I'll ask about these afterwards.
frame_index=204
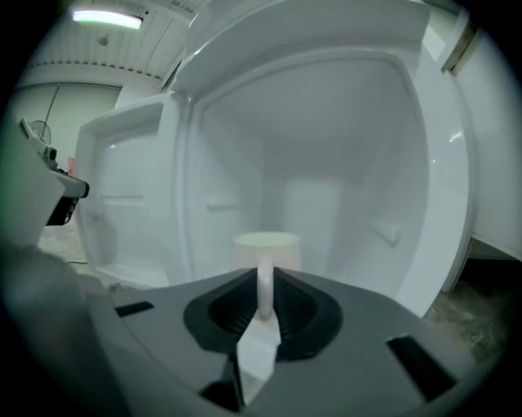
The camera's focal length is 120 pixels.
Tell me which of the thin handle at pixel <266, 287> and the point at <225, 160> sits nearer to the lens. the thin handle at pixel <266, 287>
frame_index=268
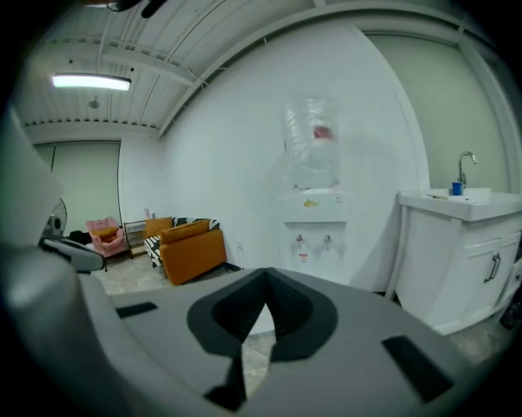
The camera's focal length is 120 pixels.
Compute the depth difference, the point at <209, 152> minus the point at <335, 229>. ~96.7 centimetres
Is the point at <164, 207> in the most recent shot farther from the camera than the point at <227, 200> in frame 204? yes
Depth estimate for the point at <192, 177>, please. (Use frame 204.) ~15.3 centimetres
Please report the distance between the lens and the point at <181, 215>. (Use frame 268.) ~201.5 centimetres
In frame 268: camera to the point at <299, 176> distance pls ~51.4 centimetres
